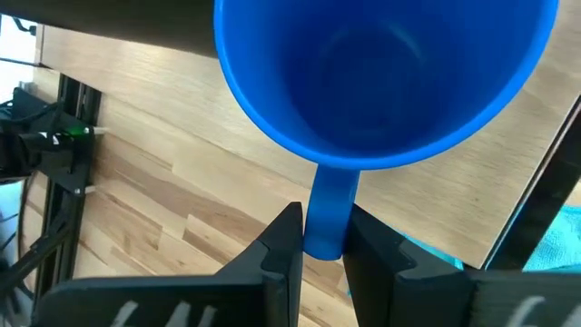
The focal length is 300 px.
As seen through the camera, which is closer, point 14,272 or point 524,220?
point 524,220

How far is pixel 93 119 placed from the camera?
0.47 metres

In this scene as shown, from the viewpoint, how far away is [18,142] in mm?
416

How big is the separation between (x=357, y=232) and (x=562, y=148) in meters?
0.10

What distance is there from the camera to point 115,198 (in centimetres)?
48.3

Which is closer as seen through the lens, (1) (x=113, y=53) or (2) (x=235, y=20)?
(2) (x=235, y=20)

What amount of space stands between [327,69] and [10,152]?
19.25 inches

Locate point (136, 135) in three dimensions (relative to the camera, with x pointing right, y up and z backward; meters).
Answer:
(-0.242, 0.043, -0.447)

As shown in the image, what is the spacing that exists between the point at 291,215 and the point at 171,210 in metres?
0.40

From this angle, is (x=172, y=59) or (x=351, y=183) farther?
(x=172, y=59)

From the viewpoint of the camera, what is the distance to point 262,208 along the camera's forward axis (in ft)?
1.23

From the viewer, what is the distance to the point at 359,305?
8.2cm

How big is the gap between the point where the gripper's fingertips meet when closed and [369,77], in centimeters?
7.6

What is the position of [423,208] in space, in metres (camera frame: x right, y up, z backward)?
(0.072, -0.025, -0.164)

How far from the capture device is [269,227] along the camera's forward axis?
8.3 centimetres

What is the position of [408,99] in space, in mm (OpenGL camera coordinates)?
(53, 30, -138)

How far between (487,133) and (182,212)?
1.298 feet

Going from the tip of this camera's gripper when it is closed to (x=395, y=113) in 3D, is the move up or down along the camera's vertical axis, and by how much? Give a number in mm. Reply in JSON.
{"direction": "up", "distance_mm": 43}

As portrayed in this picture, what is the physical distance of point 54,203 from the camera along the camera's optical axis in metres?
0.52

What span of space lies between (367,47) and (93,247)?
1.919 ft

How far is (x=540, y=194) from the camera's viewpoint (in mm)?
116

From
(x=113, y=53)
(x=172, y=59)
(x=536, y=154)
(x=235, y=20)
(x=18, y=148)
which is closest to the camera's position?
(x=235, y=20)

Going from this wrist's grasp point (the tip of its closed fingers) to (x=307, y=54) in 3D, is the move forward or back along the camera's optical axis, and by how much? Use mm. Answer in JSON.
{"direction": "forward", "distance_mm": 26}

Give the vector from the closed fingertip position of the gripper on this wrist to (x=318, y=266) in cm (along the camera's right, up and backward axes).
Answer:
(1.7, -10.5, -24.6)

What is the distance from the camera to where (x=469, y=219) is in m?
0.15

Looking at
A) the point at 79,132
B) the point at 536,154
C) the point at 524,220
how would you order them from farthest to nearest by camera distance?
1. the point at 79,132
2. the point at 536,154
3. the point at 524,220

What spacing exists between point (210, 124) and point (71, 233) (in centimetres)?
48.1
